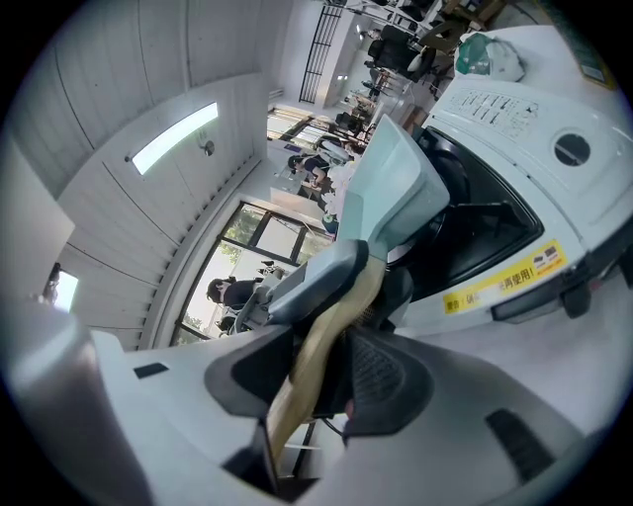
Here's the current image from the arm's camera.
pixel (280, 146) or the handle at (315, 372) nearer camera: the handle at (315, 372)
viewer distance to pixel (220, 234): 259 centimeters
deeper object, pixel (349, 120) vs pixel (302, 143): pixel (302, 143)
pixel (268, 202) distance from lens: 280 centimeters
distance from camera to pixel (181, 249): 192 centimeters
lens-to-pixel (241, 272) distance: 253 centimeters
